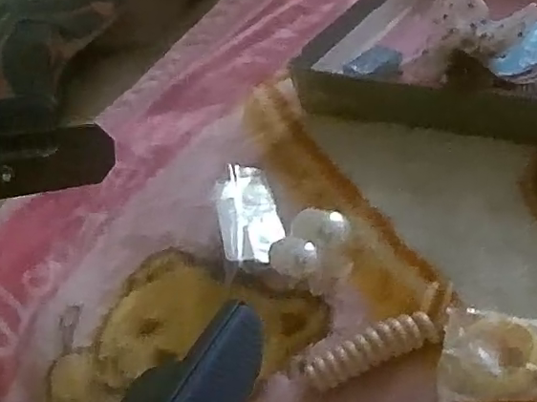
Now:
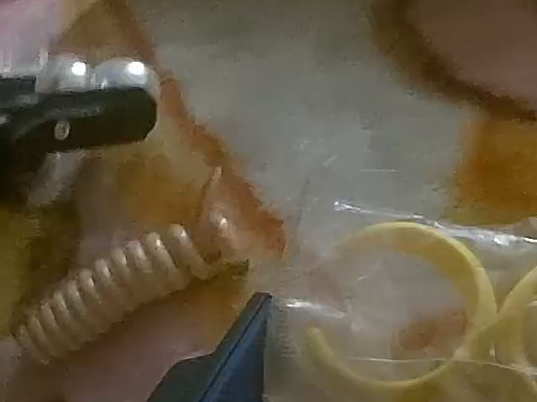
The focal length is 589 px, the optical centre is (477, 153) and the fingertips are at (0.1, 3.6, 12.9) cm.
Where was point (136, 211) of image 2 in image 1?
[374, 301]
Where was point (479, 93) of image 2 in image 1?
out of view
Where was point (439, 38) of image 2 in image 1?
out of view
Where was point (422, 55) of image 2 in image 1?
out of view
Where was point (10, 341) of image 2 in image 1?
[280, 376]
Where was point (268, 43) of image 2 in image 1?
[449, 199]
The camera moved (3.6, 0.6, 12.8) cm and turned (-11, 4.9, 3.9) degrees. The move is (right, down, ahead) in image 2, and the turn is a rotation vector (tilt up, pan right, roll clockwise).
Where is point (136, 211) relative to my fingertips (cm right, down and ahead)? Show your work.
In image 1: (374, 301)
Lens distortion: too large to triangulate
Estimated depth ≈ 16.8 cm
Right of the camera ≈ -11.1 cm
Down from the camera ≈ 1.9 cm
From the fingertips = (right, down, depth) − fingertips = (-11.1, 1.9, 16.8) − (0.1, 3.6, 12.9) = (-11.2, -1.7, 3.9) cm
Is that point where the fingertips would close? no
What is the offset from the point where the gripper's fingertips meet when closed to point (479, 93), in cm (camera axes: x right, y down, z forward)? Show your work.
In image 1: out of view, so can't triangulate
Estimated depth ≈ 18.9 cm
Right of the camera = (x − centre x) × depth ÷ focal length = (479 − 477) × 18.9 ÷ 589 = 0.1 cm
Down from the camera = (y − centre y) × depth ÷ focal length = (93 − 153) × 18.9 ÷ 589 = -1.9 cm
From the fingertips = (right, down, depth) − fingertips = (0.1, -1.9, 18.9) − (0.1, 3.6, 12.9) = (0.0, -5.5, 6.0) cm
Is that point where the fingertips would close? no
